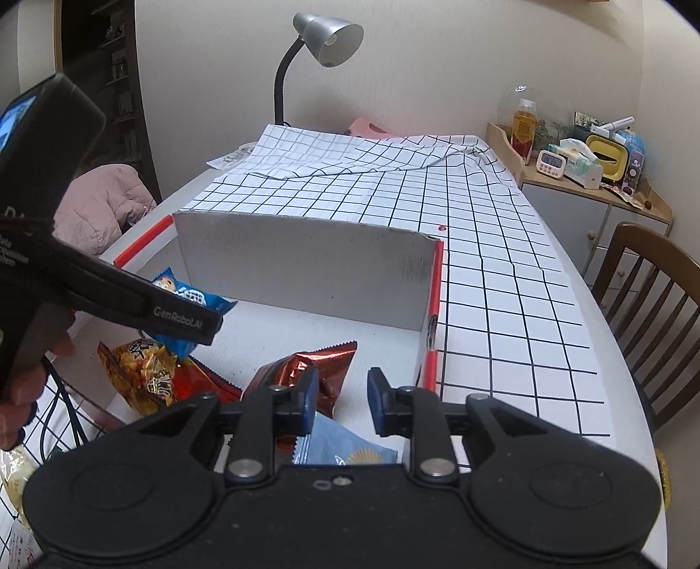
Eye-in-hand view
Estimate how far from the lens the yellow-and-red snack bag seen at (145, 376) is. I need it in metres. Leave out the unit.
0.200
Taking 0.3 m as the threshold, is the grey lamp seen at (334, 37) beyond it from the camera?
yep
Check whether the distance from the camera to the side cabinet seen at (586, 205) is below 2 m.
yep
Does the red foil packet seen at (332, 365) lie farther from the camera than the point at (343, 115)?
nope
